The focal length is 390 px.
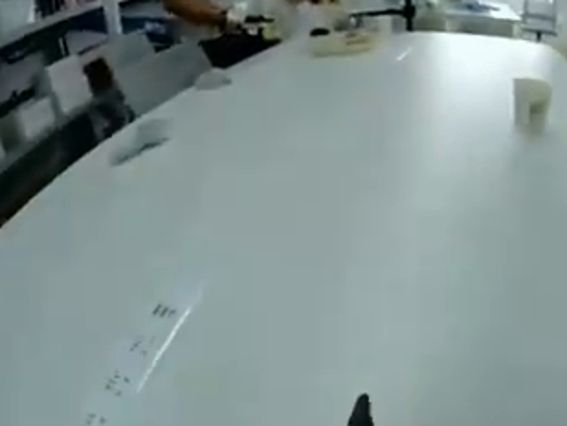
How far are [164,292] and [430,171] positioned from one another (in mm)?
344

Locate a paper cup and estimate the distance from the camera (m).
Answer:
[531, 101], 0.526 m

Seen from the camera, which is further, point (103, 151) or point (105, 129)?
point (105, 129)

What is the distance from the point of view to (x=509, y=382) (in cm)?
21.4

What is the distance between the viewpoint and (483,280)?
0.299 m

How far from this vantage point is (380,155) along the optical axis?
527mm

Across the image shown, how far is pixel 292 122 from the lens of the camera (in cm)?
70.5

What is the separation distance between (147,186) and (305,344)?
0.420m

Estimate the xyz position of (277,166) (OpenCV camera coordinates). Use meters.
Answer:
(-0.009, -0.066, 0.554)

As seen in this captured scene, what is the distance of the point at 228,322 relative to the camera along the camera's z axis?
322mm

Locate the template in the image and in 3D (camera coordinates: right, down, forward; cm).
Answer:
(120,410), at (-14.1, 14.6, 26.6)

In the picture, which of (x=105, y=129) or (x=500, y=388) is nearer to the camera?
(x=500, y=388)

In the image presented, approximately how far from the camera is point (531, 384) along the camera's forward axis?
20.7cm

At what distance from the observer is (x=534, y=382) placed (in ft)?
0.680

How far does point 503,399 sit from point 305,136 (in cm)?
50.1

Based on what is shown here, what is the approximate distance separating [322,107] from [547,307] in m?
0.583

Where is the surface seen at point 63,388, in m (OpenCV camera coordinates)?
(-0.217, 0.144, 0.297)

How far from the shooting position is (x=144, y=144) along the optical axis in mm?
770

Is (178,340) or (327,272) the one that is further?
(327,272)
